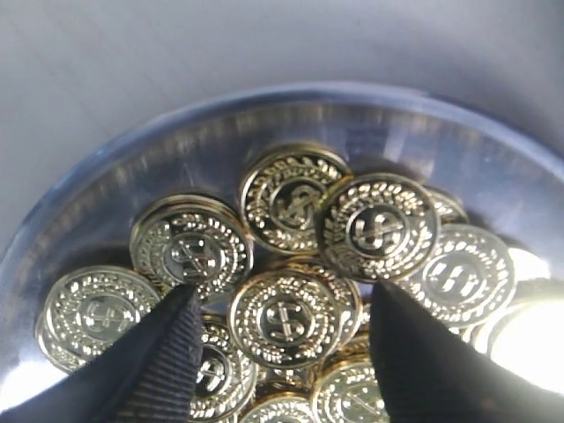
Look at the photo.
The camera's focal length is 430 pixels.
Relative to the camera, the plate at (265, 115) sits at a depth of 11.1 centimetres.
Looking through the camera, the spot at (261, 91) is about 10.9 centimetres away.
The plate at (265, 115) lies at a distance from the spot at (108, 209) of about 5.1 centimetres.
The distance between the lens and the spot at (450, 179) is 11.8 centimetres.
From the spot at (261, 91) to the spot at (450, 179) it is 5.6 centimetres.
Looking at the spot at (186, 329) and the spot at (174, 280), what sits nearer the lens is the spot at (186, 329).
